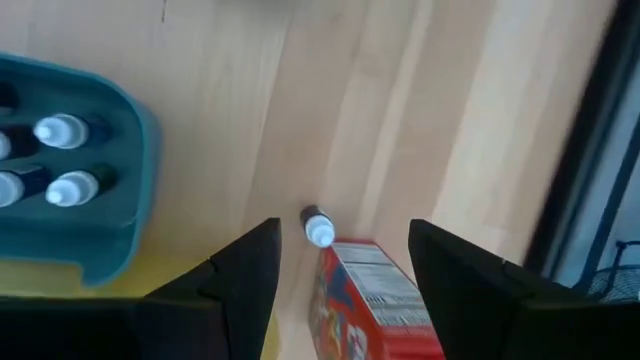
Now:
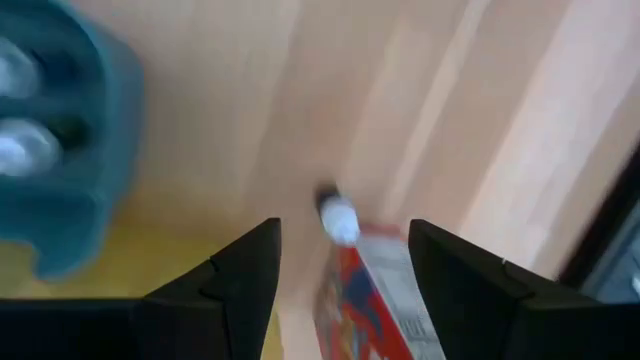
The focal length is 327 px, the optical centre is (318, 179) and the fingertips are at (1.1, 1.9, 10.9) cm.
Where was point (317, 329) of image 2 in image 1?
[311, 332]
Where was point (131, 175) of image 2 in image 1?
[154, 208]
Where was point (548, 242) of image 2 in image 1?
[506, 239]
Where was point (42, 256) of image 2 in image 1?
[85, 272]
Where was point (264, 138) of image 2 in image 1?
[255, 173]
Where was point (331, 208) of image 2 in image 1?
[314, 225]
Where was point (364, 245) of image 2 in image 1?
[342, 253]
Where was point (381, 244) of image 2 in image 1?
[357, 253]
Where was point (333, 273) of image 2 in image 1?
[319, 277]
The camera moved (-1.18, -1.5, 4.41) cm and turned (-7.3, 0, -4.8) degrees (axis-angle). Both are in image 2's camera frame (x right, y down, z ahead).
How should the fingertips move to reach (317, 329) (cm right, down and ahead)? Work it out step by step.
Match in image 1: (311, 332)
Lens distortion: small
Without the rotation = (311, 332) rotated by (7.3, 0, 4.8) degrees = (301, 283)
Shift in y = 283 - 329 = -46 px
Pixels from centre = 283 - 179 = 104 px
Depth = (focal length × move down - pixels from centre × move ahead) / shift = (327 × (-1.5) - 104 × 4.41) / (-46) = (-490.5 - 458.64) / (-46) = -949.14 / (-46) = 20.6 cm
Right of the camera ≈ -0.1 cm
Down from the camera ≈ 9.6 cm
From the fingertips = (right, down, depth) - fingertips = (-0.1, 9.6, 20.6) - (1.1, 1.9, 10.9) = (-1.2, 7.7, 9.7) cm
Would the fingertips close on that exact spot? no
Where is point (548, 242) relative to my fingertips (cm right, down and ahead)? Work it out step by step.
Match in image 1: (506, 239)
Lens distortion: small
Without the rotation = (506, 239) rotated by (7.3, 0, 4.8) degrees = (499, 212)
Shift in x = 499 - 548 = -49 px
Pixels from centre = 499 - 318 = 181 px
Depth = (focal length × move right - pixels from centre × move ahead) / shift = (327 × (-1.18) - 181 × 4.41) / (-49) = (-385.86 - 798.21) / (-49) = -1184.07 / (-49) = 24.2 cm
Right of the camera ≈ 17.3 cm
Down from the camera ≈ 4.7 cm
From the fingertips = (right, down, depth) - fingertips = (17.3, 4.7, 24.2) - (1.1, 1.9, 10.9) = (16.2, 2.8, 13.3) cm
Would the fingertips close on that exact spot? no
